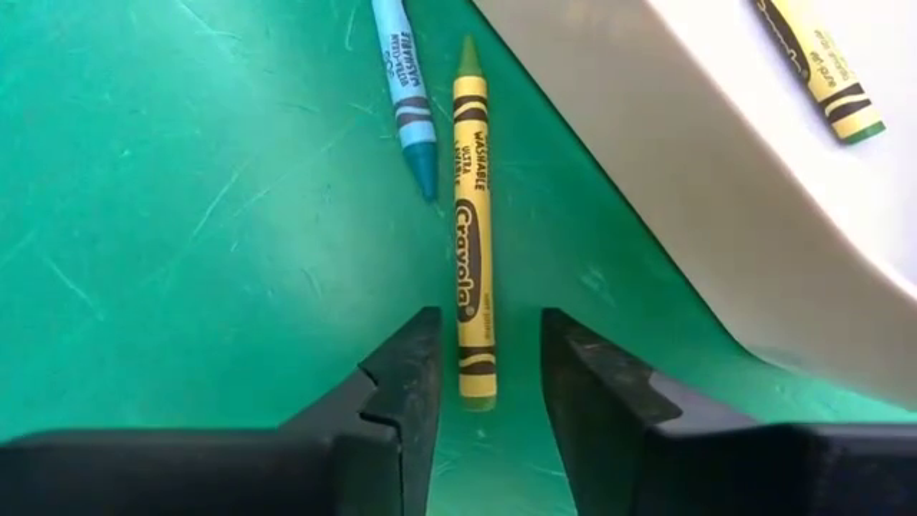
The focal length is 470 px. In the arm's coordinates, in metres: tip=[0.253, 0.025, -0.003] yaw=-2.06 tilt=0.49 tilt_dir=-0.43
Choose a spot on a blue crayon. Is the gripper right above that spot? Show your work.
Blue crayon: at (404, 88)
Where the gripper would land: (500, 332)
Error right in the image ≈ -0.023 m
Error up in the image ≈ 0.059 m
Image right, in the arm's axes = (cos(yaw), sin(yaw)) = (cos(-2.06), sin(-2.06)) = (-0.470, -0.883)
Image up, in the arm's axes = (-sin(yaw), cos(yaw)) = (0.883, -0.470)
Move = error right · image right + error up · image up = -0.023 · (-0.470, -0.883) + 0.059 · (0.883, -0.470) = (0.063, -0.007) m
Goal = tip + move = (0.253, 0.025) + (0.063, -0.007) = (0.316, 0.018) m
Length of the move = √(0.063² + (-0.007)²) = 0.063 m
Lined up (within 0.02 m)? 0.063 ≥ 0.02, so no
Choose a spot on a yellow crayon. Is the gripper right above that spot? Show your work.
Yellow crayon: at (470, 228)
Where the gripper would land: (500, 332)
Error right in the image ≈ -0.007 m
Error up in the image ≈ 0.024 m
Image right, in the arm's axes = (cos(yaw), sin(yaw)) = (cos(-2.06), sin(-2.06)) = (-0.470, -0.883)
Image up, in the arm's axes = (-sin(yaw), cos(yaw)) = (0.883, -0.470)
Move = error right · image right + error up · image up = -0.007 · (-0.470, -0.883) + 0.024 · (0.883, -0.470) = (0.024, -0.005) m
Goal = tip + move = (0.253, 0.025) + (0.024, -0.005) = (0.277, 0.020) m
Length of the move = √(0.024² + (-0.005)²) = 0.025 m
Lined up (within 0.02 m)? 0.025 ≥ 0.02, so no
